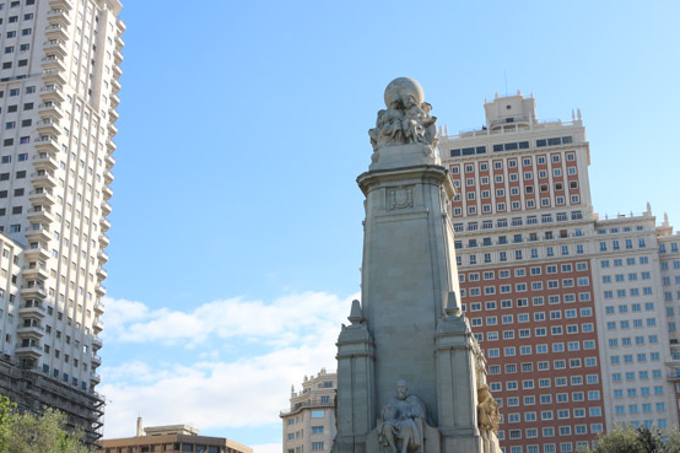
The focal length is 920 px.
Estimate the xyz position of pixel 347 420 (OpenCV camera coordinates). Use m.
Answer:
(0.33, 7.61, 36.15)

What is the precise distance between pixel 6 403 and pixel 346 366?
14835 mm

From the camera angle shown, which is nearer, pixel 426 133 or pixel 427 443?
pixel 427 443

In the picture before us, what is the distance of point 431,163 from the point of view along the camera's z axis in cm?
3952

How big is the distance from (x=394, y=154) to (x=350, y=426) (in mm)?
11878

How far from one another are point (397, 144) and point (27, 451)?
19.4 metres

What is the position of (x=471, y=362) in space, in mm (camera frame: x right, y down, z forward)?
(5158, 5315, 35681)

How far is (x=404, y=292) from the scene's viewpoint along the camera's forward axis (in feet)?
124

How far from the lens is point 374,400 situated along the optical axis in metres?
36.3

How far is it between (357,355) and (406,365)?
6.59 ft

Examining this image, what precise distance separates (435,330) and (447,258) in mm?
3360

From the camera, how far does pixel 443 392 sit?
116ft

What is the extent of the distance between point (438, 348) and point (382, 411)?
3.33 meters

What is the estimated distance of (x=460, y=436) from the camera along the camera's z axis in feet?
112

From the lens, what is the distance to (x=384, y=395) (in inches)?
1430

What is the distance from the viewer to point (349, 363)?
3663 centimetres

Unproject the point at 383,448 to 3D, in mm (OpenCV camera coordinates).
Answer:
(1627, 8216, 33962)

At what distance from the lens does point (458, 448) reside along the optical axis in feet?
112

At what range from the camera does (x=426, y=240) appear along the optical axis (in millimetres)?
38377
